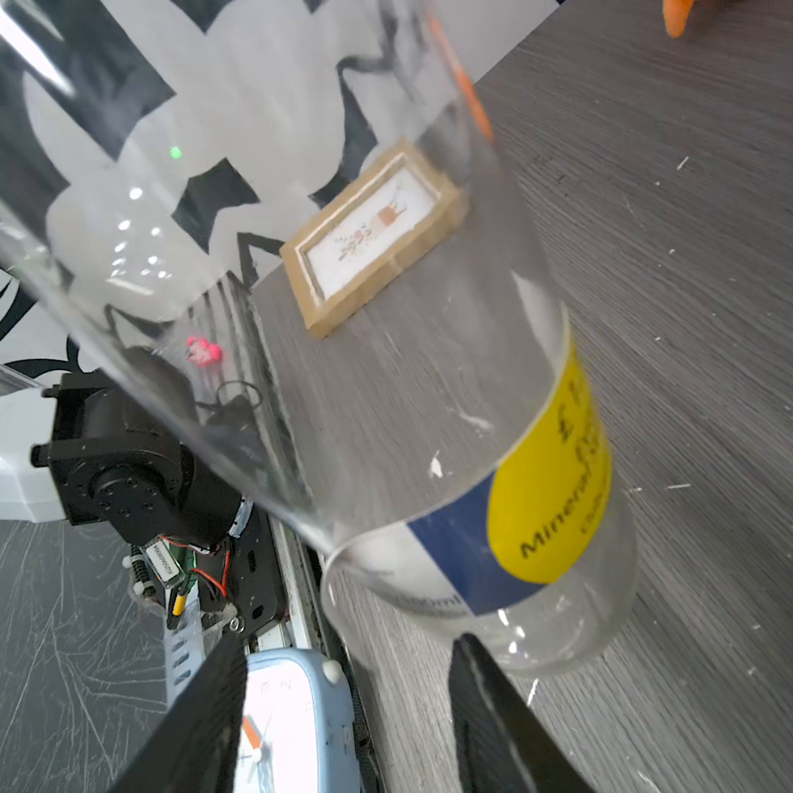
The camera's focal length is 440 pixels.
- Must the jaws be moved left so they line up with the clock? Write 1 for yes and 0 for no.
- 1
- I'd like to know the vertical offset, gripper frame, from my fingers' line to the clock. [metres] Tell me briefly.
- Estimate: 0.162 meters down.
